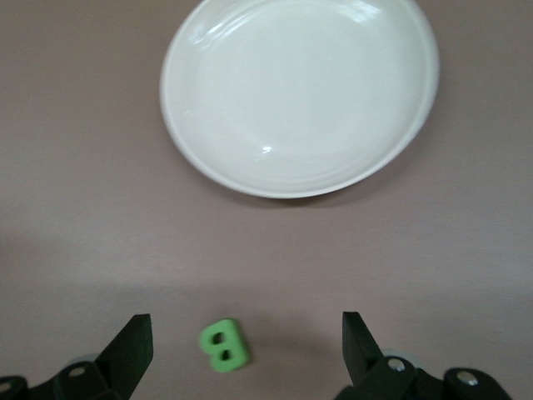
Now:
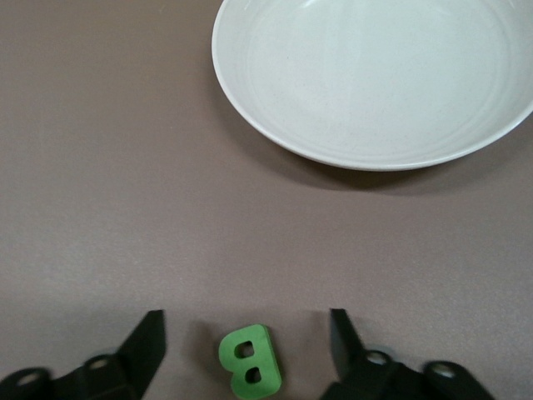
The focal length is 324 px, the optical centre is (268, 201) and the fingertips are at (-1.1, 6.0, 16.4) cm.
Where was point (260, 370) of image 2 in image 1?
[232, 351]
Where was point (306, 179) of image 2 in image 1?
[251, 202]
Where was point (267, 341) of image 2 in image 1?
[235, 330]
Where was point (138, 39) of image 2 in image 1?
[100, 88]
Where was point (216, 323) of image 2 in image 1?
[194, 320]
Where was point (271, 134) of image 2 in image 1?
[218, 177]
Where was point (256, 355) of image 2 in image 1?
[227, 341]
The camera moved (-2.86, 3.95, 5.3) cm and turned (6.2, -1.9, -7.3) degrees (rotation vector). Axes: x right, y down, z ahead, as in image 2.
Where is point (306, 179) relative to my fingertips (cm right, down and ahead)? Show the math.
In image 1: (251, 202)
Lens distortion: small
Without the rotation = (251, 202) rotated by (-6.2, 1.9, 7.3) degrees = (259, 236)
Parallax in y = 236 - 179 = 57 px
Pixels from centre = 236 - 201 = 35 px
Depth = (focal length × move down - pixels from centre × move ahead) / parallax = (324 × 3.95 - 35 × 5.3) / 57 = (1279.8 - 185.5) / 57 = 1094.3 / 57 = 19.2 cm
Right of the camera = (x - centre x) × depth / focal length = (306 - 268) × 19.2 / 324 = 2.3 cm
Down from the camera = (y - centre y) × depth / focal length = (179 - 201) × 19.2 / 324 = -1.3 cm
Offset = (right, down, depth) - fingertips = (2.3, -1.3, 19.2) - (-1.1, 6.0, 16.4) = (3.4, -7.3, 2.8) cm
Between the fingers? no
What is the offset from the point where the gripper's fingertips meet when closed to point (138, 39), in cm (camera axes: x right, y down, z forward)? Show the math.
In image 1: (100, 88)
Lens distortion: small
Without the rotation = (100, 88) rotated by (-6.2, 1.9, 7.3) degrees = (131, 109)
Parallax in y = 109 - 39 = 70 px
Pixels from centre = 109 - 201 = -92 px
Depth = (focal length × move down - pixels from centre × move ahead) / parallax = (324 × 3.95 - (-92) × 5.3) / 70 = (1279.8 - (-487.6)) / 70 = 1767.4 / 70 = 25.2 cm
Right of the camera ≈ -10.3 cm
Down from the camera ≈ -12.7 cm
Offset = (right, down, depth) - fingertips = (-10.3, -12.7, 25.2) - (-1.1, 6.0, 16.4) = (-9.2, -18.7, 8.8) cm
Between the fingers? no
